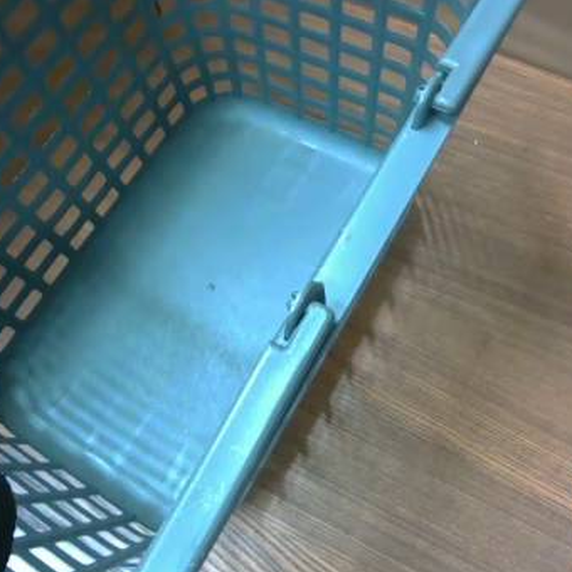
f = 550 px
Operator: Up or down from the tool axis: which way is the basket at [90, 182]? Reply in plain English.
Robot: Move down.
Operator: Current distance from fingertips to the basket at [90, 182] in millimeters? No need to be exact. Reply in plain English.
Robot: About 413 millimeters.
